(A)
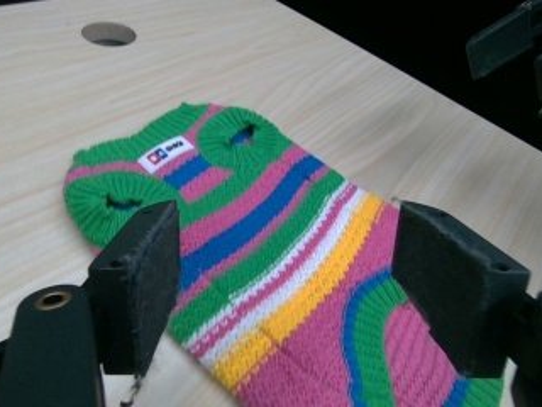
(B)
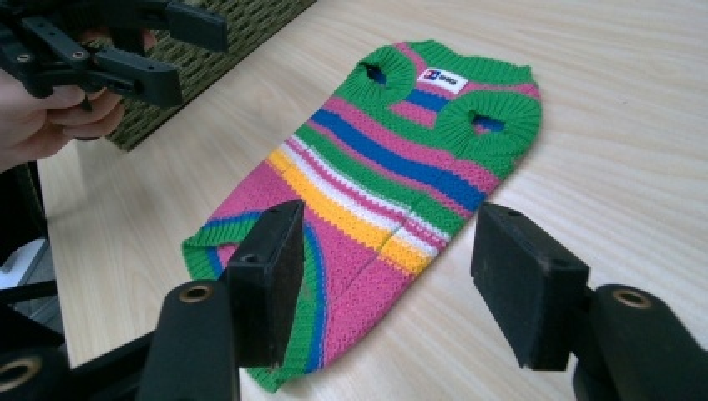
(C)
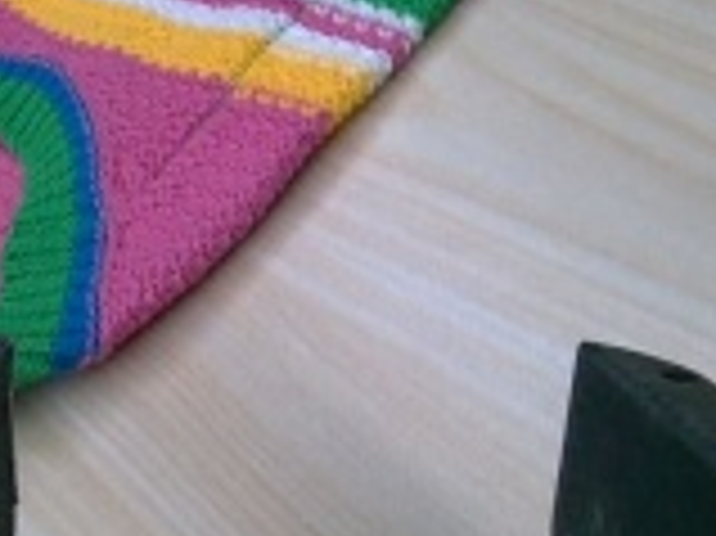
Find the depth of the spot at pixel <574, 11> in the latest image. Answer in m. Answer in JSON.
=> {"estimate_m": 0.222}
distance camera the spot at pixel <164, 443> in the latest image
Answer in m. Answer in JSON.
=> {"estimate_m": 0.185}
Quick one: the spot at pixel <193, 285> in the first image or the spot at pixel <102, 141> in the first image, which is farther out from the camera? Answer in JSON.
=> {"estimate": "spot at pixel <102, 141> in the first image"}
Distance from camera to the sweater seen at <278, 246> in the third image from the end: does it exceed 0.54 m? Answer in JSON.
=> {"estimate": false}
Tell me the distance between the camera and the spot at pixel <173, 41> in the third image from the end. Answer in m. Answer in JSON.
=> {"estimate_m": 0.363}
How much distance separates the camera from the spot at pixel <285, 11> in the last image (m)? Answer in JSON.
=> {"estimate_m": 0.230}
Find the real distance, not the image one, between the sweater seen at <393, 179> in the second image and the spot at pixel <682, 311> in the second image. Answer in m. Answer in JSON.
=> {"estimate_m": 0.158}
